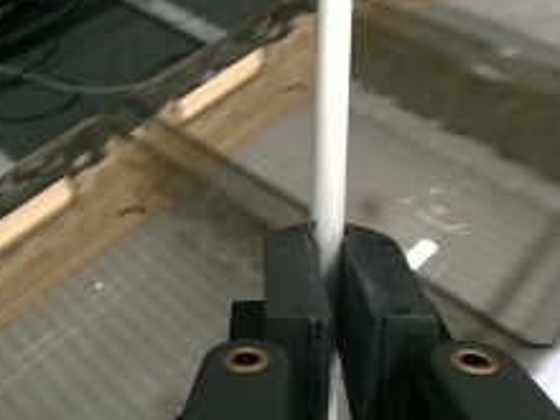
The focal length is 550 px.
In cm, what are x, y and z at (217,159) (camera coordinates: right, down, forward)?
(-3.2, -2.6, 28.4)

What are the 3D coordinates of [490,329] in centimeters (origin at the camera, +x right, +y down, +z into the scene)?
(8.4, 4.8, 21.8)

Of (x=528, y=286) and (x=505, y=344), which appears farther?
(x=528, y=286)

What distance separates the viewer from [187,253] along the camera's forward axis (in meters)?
0.338

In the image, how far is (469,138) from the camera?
0.372 metres

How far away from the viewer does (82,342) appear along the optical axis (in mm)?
301

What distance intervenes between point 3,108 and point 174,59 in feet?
1.537

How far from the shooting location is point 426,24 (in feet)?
1.212

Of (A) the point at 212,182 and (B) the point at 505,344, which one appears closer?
(B) the point at 505,344

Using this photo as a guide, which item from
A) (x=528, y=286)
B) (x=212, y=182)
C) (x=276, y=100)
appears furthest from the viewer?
(x=276, y=100)

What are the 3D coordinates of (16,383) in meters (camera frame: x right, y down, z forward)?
(-0.140, 0.092, 0.287)

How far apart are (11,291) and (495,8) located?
0.444 metres

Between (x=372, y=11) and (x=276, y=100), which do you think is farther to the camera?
(x=276, y=100)

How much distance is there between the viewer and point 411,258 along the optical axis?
33.1cm

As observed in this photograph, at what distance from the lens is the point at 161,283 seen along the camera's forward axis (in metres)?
0.325

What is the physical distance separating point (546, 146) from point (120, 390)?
0.284 metres

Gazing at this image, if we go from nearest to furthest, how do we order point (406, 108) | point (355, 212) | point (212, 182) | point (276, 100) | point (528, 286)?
point (212, 182) → point (528, 286) → point (355, 212) → point (406, 108) → point (276, 100)

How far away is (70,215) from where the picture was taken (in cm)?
32.7

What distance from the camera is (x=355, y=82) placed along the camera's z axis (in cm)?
41.3

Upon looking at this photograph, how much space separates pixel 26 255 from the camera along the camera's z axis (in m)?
0.320

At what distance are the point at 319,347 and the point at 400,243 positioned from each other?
0.891 ft

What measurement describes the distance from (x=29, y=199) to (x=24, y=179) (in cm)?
1.4

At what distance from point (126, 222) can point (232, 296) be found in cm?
9.0
